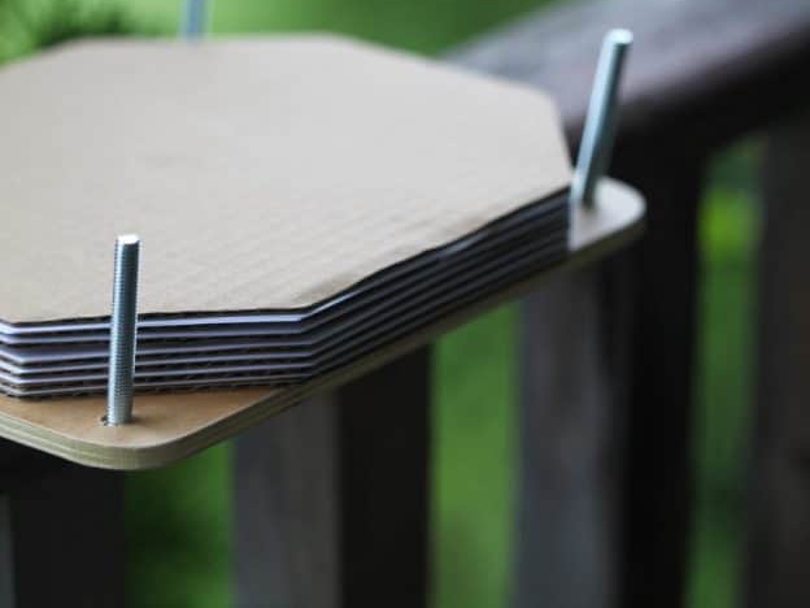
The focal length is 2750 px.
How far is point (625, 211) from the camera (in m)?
0.89
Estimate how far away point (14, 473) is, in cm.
80.5
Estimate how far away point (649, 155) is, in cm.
108.4
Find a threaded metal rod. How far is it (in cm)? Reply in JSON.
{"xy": [123, 330], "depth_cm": 72.6}
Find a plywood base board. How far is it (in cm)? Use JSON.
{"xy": [44, 420], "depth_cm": 73.8}
